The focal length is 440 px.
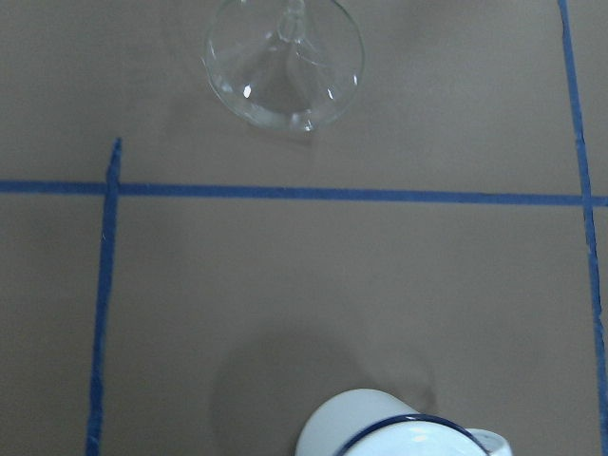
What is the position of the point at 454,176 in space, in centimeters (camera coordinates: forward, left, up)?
(35.9, -12.2, 4.4)

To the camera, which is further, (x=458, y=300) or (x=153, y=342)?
(x=458, y=300)

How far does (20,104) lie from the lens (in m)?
0.327

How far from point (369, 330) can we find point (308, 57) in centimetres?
22.2

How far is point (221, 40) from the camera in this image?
13.79 inches

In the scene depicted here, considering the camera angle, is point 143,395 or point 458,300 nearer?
point 143,395

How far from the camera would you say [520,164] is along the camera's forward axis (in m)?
0.367

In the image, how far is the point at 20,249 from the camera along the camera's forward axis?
0.315 meters

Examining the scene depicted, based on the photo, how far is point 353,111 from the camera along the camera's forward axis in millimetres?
356

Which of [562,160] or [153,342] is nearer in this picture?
[153,342]

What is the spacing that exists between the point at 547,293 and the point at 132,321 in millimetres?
323

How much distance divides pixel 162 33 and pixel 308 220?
0.186 meters

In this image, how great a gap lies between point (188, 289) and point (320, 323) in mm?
102

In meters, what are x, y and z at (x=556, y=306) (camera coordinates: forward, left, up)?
(0.356, -0.204, -0.062)

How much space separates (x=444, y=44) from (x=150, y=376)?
0.352m

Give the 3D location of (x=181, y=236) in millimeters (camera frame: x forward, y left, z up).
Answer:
(329, 91, -5)

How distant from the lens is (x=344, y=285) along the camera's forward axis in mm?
338

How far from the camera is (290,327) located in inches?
13.02

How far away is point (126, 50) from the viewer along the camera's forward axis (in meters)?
0.341

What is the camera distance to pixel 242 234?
334 mm

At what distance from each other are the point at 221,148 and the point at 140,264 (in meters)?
0.106
